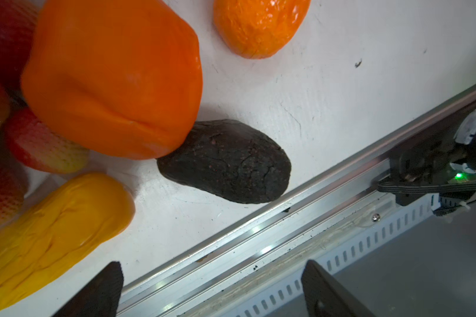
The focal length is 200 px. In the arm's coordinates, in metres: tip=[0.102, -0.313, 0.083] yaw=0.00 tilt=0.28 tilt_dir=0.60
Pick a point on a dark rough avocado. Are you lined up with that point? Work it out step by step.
Dark rough avocado: pixel (227, 160)
Where the gripper would land: (185, 196)
Gap right in the image ≈ 0.021 m
Gap up in the image ≈ 0.042 m
Image right, in the arm's axes = (cos(yaw), sin(yaw)) = (cos(0.00), sin(0.00)) = (1.000, 0.000)
Image up, in the arm's axes = (-sin(yaw), cos(yaw)) = (0.000, 1.000)
Move = gap right · image right + gap up · image up = 0.021 · (1.000, 0.000) + 0.042 · (0.000, 1.000) = (0.021, 0.042) m
New position = tip + move = (0.102, -0.313) + (0.021, 0.042) = (0.123, -0.271) m
Distance to move = √(0.021² + 0.042²) = 0.047 m
Lined up (within 0.02 m)? 0.047 ≥ 0.02, so no
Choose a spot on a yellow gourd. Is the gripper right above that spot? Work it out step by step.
Yellow gourd: pixel (10, 262)
Where the gripper would land: (185, 196)
Gap right in the image ≈ -0.102 m
Gap up in the image ≈ -0.006 m
Image right, in the arm's axes = (cos(yaw), sin(yaw)) = (cos(0.00), sin(0.00)) = (1.000, 0.000)
Image up, in the arm's axes = (-sin(yaw), cos(yaw)) = (0.000, 1.000)
Move = gap right · image right + gap up · image up = -0.102 · (1.000, 0.000) + (-0.006) · (0.000, 1.000) = (-0.102, -0.006) m
New position = tip + move = (0.102, -0.313) + (-0.102, -0.006) = (0.000, -0.319) m
Distance to move = √((-0.102)² + (-0.006)²) = 0.102 m
Lined up (within 0.02 m)? 0.102 ≥ 0.02, so no
